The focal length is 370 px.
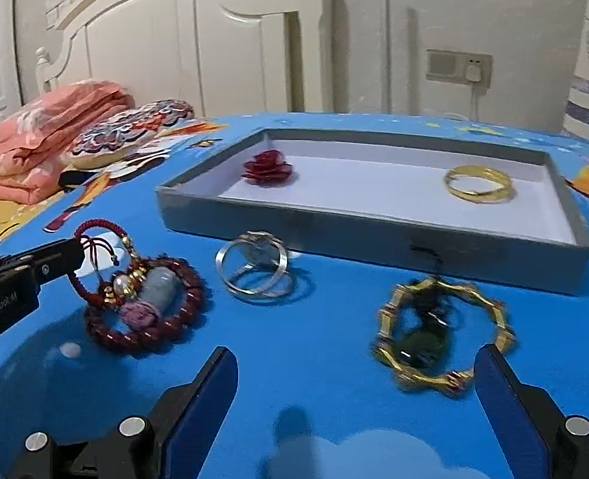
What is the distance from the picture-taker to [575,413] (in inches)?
4.08

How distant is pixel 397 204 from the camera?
10.53 inches

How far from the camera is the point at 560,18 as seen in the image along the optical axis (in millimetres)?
631

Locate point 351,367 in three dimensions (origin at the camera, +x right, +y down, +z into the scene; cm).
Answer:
(2.4, 5.5, 15.0)

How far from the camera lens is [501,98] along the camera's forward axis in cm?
81.5

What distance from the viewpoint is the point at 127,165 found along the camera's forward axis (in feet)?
1.466

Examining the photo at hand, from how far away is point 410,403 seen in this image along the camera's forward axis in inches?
5.09

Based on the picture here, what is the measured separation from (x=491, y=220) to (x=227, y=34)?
3.420 ft

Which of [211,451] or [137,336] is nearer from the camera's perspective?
[211,451]

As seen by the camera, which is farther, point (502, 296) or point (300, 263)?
point (300, 263)

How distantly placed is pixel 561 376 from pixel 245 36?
3.670 feet

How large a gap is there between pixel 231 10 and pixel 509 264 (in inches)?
43.10

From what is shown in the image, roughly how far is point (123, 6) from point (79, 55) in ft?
1.230

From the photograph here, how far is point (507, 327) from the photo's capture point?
144mm

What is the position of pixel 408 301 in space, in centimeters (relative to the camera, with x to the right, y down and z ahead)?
(5.6, 3.1, 17.5)

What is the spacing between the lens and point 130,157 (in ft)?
1.555

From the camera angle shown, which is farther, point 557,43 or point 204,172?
point 557,43

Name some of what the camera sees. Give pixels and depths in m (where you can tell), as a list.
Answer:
- cord (99,228)
- red rose brooch (267,165): 0.314 m
- grey tray (371,225): 0.195 m
- gold bamboo bangle (444,330)
